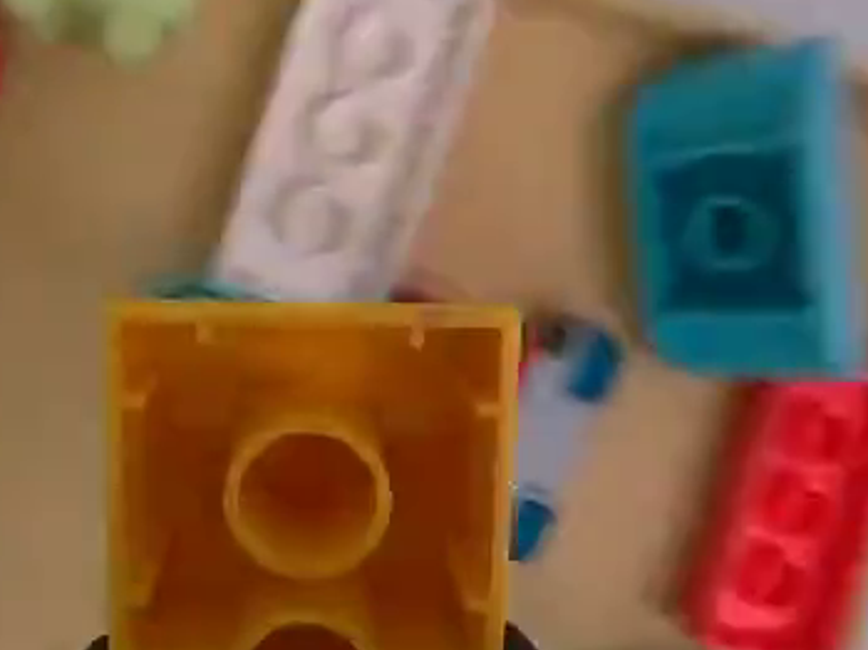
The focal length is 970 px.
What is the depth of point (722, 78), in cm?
17.5
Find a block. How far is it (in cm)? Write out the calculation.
Pixel: (311, 457)
Endpoints: (112, 610), (504, 610)
Span in the image = 504 - 112 = 392 px
True span ≈ 3.0 cm
Distance = focal length · true span / span in the image = 970 · 3.0 / 392 = 7.4 cm
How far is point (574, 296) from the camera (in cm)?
19.7
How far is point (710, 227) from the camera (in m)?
0.178
